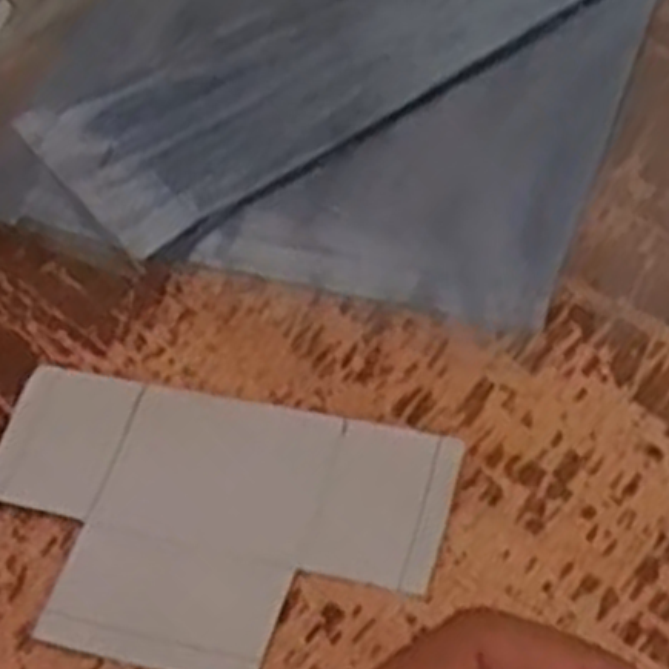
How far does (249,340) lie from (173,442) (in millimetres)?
59

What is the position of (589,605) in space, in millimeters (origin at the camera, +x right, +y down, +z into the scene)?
(84, 89, 380)

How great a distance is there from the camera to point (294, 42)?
571 millimetres

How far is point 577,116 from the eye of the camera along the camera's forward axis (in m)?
0.534

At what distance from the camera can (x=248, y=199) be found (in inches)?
20.21

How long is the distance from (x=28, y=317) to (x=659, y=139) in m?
0.280

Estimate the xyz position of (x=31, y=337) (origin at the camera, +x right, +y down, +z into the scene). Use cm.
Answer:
(-12.2, 0.2, 48.9)

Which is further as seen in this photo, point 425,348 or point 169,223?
point 169,223

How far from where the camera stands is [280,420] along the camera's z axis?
43.5 centimetres

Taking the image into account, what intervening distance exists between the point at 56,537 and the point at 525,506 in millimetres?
166

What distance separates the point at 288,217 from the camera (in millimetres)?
505

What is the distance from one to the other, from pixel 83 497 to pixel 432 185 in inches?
7.84

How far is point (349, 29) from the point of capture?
1.877ft

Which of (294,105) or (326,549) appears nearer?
(326,549)

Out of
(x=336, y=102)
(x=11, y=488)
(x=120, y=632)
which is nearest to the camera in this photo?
(x=120, y=632)

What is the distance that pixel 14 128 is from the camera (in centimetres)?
55.3

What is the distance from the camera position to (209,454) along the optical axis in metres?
0.432

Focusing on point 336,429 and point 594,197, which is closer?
point 336,429

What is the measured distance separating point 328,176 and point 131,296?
9.9 centimetres

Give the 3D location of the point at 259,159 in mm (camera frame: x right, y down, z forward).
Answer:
(-32, -75, 523)

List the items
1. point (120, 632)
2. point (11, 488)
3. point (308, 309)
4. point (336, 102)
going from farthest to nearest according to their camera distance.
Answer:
1. point (336, 102)
2. point (308, 309)
3. point (11, 488)
4. point (120, 632)

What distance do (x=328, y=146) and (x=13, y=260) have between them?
143mm

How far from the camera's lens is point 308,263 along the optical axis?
49.1cm
